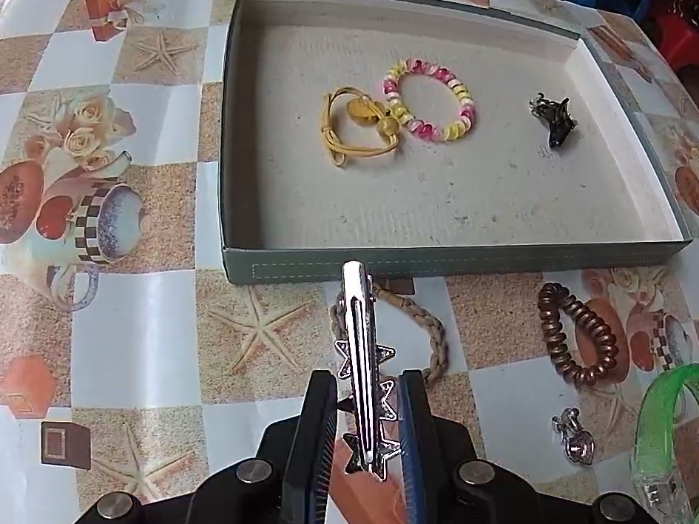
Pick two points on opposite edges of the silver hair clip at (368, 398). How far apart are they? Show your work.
Physical size ≈ 6.2 cm
Opposite edges: (359, 262), (374, 475)
Size in pixels = √((374 - 359)² + (475 - 262)²) = 214 px
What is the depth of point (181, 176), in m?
0.232
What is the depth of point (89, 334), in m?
0.183
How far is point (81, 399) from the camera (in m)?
0.170
